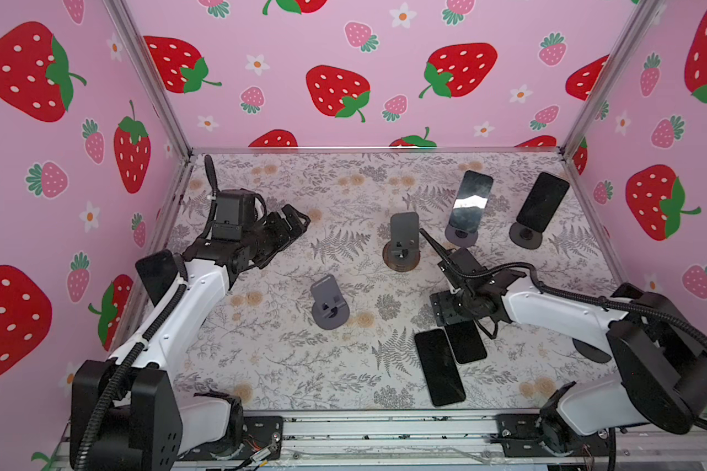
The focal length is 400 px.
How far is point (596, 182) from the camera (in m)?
1.13
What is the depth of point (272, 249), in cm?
75.1
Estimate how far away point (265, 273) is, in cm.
97.2
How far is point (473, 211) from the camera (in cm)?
97.3
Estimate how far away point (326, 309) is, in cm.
86.0
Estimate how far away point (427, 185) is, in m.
1.15
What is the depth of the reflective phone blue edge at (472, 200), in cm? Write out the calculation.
Actual size ≈ 14.4 cm
Endpoints: (464, 229), (480, 172)
Apparent size = sqrt((480 - 464)^2 + (229 - 172)^2) = 59 px
Depth = focal length * actual size / apparent size = 400 * 14.4 / 59 = 97.6 cm
